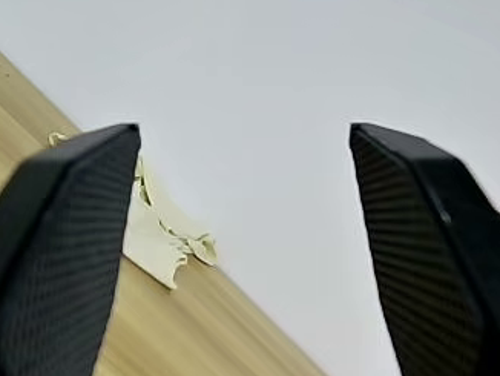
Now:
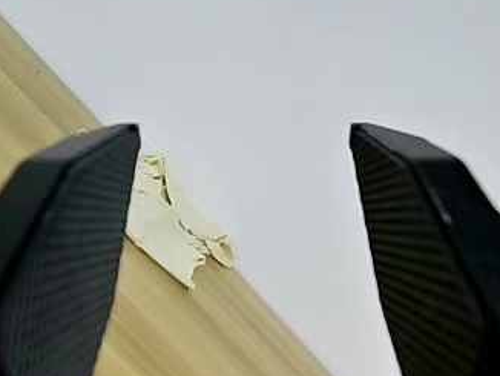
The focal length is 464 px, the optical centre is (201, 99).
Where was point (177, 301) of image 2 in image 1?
[158, 302]
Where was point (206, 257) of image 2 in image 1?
[188, 256]
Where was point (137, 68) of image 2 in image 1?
[111, 69]
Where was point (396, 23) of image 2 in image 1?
[369, 15]
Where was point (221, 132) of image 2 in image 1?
[199, 130]
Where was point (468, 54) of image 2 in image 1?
[440, 43]
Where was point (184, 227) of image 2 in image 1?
[165, 228]
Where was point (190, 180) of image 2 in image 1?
[170, 180]
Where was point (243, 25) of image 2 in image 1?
[216, 21]
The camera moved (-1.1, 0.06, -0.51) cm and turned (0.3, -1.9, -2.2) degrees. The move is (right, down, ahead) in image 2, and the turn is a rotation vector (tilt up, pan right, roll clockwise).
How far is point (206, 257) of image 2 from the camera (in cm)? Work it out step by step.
Match in image 1: (188, 256)
Lens distortion: small
Corrected for the turn = (188, 256) rotated by (-0.3, 1.9, 2.2) degrees = (197, 258)
Disparity in x = 197 - 206 = -9 px, too small to triangulate
Depth ~ 64.1 cm
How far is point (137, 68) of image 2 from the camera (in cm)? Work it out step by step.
Match in image 1: (111, 69)
Lens distortion: small
Corrected for the turn = (111, 69) rotated by (-0.3, 1.9, 2.2) degrees = (128, 68)
Disparity in x = 128 - 137 = -9 px, too small to triangulate
Depth ~ 61.8 cm
